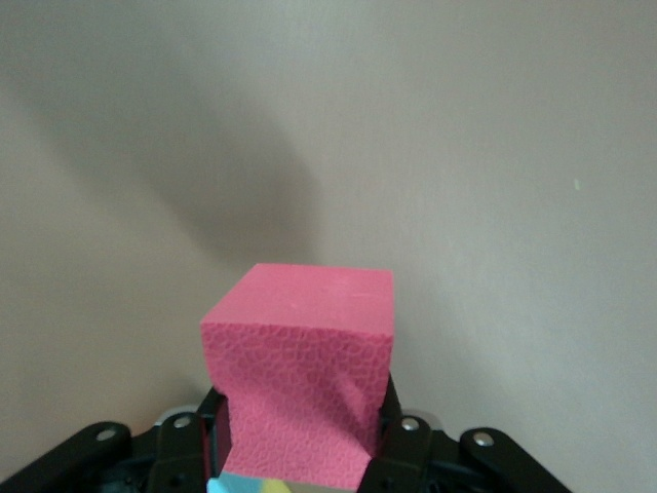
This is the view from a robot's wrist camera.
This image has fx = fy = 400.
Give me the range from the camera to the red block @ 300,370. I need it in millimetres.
It's about 123 mm away.
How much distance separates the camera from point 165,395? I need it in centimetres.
Roughly 30 cm from the viewpoint.
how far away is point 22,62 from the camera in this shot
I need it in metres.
It's about 0.24 m away.
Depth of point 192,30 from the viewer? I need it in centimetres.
24 cm from the camera.
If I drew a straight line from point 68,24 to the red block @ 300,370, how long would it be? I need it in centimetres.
Around 26 cm.
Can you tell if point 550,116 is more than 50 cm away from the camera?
No.
